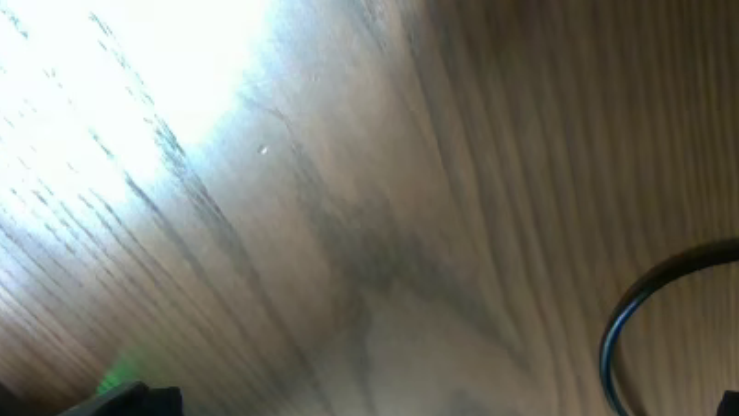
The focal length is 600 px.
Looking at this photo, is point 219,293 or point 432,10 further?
point 219,293

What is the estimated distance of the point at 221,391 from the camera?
244 millimetres

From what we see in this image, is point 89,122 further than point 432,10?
Yes

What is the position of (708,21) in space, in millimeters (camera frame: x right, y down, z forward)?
(89, -49, 145)

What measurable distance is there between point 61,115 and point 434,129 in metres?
0.10

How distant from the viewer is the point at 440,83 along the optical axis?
0.530 ft

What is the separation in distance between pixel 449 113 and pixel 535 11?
0.04 metres

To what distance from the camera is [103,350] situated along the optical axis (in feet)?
0.76

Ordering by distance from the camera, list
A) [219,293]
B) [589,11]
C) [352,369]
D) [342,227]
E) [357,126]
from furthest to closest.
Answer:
[352,369], [219,293], [342,227], [357,126], [589,11]

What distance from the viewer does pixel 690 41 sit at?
14.9cm

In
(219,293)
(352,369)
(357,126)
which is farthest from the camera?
(352,369)

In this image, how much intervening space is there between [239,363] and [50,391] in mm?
77

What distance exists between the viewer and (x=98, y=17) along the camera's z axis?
0.16m

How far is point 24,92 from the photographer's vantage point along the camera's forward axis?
0.567ft

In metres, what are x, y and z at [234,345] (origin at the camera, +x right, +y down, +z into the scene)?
(-0.048, 0.050, 0.228)

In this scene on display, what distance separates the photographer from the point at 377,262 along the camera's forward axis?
0.20 meters

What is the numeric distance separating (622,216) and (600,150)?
27 mm

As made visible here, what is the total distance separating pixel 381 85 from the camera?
163 mm

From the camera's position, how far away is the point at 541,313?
21.1 centimetres

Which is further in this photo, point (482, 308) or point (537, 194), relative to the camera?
point (482, 308)

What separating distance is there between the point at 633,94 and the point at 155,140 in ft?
0.45

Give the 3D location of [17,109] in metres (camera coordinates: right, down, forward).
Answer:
(-0.094, -0.027, 0.176)

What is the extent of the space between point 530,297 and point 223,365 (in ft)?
0.39
